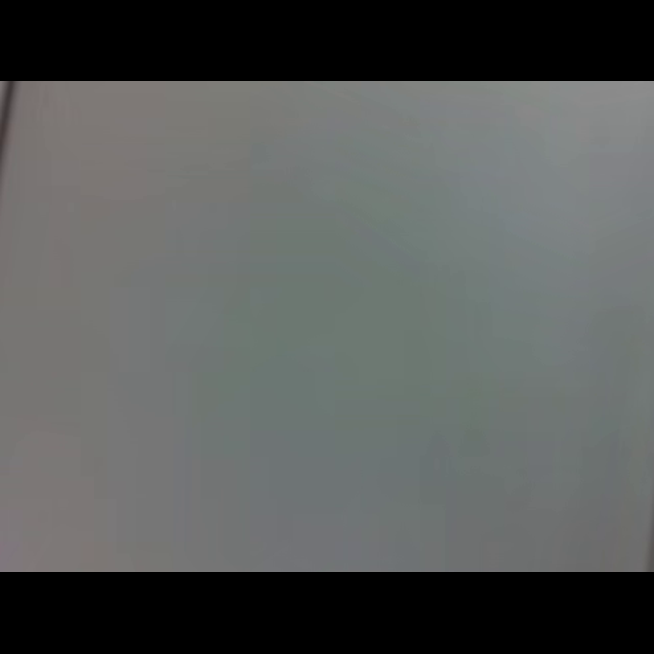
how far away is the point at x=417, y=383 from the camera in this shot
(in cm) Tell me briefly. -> Roughly 42.6 cm.
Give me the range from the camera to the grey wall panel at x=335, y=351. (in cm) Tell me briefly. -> 41.1 cm, roughly.
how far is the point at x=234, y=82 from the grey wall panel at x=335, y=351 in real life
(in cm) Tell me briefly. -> My estimate is 14.1 cm.
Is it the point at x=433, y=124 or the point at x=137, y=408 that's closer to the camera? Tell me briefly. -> Looks like the point at x=137, y=408.
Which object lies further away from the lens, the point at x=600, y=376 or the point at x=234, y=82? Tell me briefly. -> the point at x=600, y=376
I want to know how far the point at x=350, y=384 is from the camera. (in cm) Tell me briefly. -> I'd say 41.2 cm.
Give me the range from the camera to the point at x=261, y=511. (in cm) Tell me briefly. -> Around 39.4 cm.
